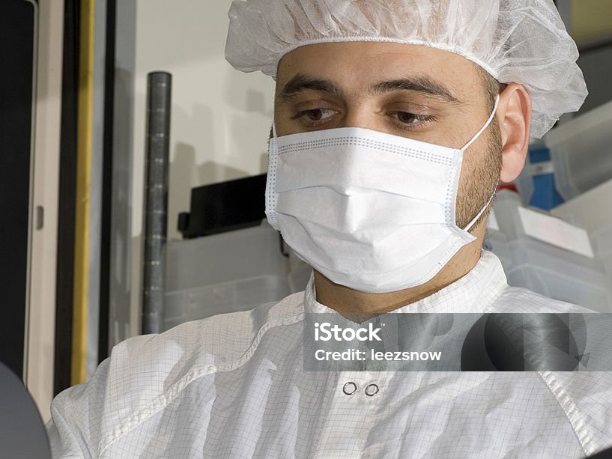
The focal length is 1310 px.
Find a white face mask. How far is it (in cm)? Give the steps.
Position in the image: (367, 204)
Edge pixels: (266, 182), (469, 228)
Size in the image = √((469 − 266)² + (228 − 182)²) = 208 px
True size ≈ 14.5 cm
Depth = focal length × true size / size in the image = 1310 × 14.5 / 208 = 91.3 cm
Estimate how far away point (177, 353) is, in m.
0.952
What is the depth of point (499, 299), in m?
0.914
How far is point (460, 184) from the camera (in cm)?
92.2
